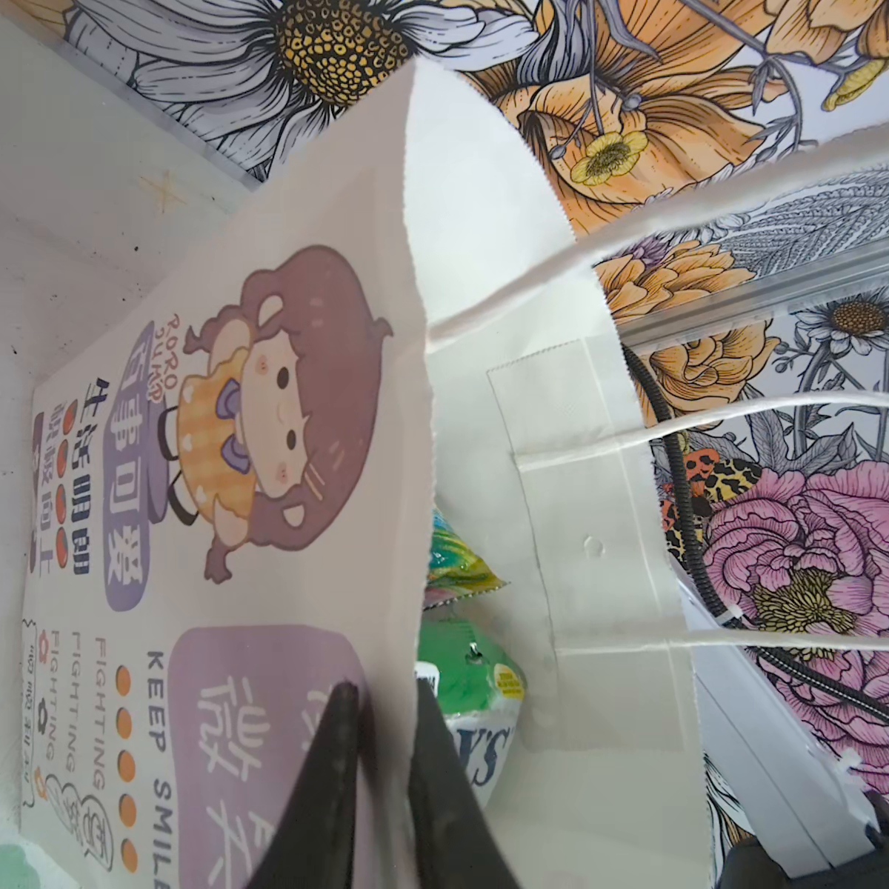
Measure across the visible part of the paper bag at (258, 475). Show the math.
Real size ≈ 27.2 cm
Opposite edges: (35, 477), (649, 474)
Size in the image = sqrt((649 - 35)^2 + (477 - 474)^2) = 614 px
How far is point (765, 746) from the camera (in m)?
0.30
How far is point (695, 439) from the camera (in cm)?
69.3
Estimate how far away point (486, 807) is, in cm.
20.4
